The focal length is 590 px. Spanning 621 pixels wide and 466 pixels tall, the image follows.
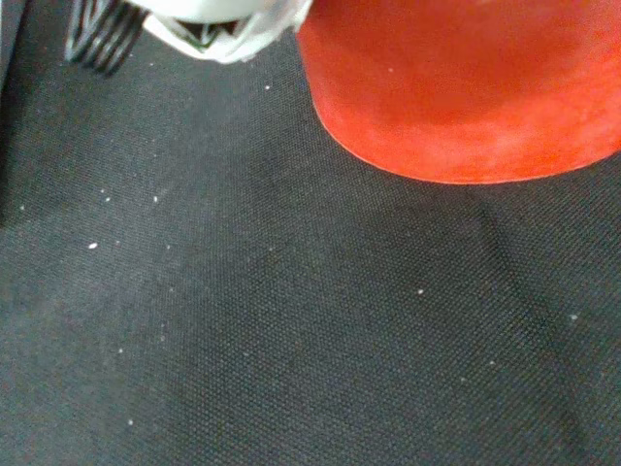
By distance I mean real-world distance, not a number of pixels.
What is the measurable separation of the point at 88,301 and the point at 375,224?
68 mm

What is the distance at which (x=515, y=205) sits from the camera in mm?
130

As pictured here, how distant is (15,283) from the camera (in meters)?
0.144

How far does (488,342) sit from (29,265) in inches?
4.28

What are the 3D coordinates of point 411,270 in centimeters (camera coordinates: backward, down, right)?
(-12.5, 0.8, 2.1)

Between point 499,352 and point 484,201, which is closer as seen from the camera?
point 499,352

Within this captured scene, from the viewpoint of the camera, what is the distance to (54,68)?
0.649ft

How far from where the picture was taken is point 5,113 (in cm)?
18.8

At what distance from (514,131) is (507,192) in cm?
1.6

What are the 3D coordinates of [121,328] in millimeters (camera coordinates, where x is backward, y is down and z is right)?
(-130, 21, -42)

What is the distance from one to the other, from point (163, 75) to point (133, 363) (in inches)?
3.83

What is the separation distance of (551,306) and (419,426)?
3.5cm

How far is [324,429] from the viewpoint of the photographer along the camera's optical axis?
10.8 cm

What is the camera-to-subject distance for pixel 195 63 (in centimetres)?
18.5

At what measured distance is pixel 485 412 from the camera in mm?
105

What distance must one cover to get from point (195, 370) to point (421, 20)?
3.14 inches

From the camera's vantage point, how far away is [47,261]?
14.6cm

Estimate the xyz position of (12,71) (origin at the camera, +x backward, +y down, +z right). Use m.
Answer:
(-0.202, -0.055, -0.101)

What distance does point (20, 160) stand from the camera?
0.172m

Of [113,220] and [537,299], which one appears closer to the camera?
[537,299]

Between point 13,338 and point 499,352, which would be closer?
point 499,352

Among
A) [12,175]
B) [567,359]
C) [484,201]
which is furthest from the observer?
[12,175]

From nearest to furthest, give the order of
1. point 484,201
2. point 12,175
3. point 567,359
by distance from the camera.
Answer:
point 567,359, point 484,201, point 12,175
